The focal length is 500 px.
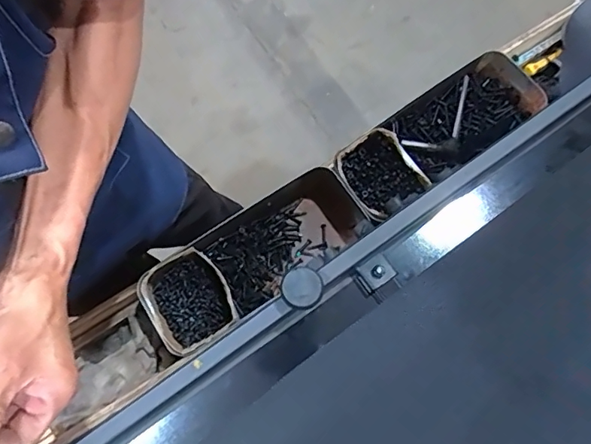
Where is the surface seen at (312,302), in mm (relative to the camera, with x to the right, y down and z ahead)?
(13, 60, 369)

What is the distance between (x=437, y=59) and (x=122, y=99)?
1.354 metres

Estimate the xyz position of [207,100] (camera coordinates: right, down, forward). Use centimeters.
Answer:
(-24.7, -34.0, 138.7)

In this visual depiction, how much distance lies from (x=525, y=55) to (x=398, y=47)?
88.5 cm

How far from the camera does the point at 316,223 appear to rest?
748mm

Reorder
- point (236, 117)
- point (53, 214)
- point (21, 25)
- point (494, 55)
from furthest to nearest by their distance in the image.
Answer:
1. point (236, 117)
2. point (494, 55)
3. point (53, 214)
4. point (21, 25)

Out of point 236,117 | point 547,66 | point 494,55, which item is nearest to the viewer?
point 494,55

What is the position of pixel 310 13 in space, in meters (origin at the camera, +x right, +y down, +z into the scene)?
(0.047, -0.637, 1.514)

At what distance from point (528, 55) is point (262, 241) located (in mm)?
543

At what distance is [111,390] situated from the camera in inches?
28.11

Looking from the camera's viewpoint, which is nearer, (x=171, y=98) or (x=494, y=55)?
(x=494, y=55)

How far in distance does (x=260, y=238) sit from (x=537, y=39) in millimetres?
567

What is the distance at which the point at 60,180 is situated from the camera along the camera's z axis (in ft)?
1.224

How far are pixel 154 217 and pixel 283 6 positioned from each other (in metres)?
1.044

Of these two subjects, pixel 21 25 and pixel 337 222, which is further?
pixel 337 222

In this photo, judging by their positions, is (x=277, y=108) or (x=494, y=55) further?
(x=277, y=108)

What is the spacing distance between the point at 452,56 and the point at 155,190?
118.3 cm

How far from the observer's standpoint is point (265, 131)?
1339 millimetres

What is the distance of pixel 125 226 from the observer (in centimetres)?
62.3

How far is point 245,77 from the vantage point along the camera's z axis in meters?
1.444

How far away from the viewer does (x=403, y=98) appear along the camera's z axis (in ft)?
4.785

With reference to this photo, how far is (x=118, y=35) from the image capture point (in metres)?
0.386

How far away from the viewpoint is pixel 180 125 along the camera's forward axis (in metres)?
1.428
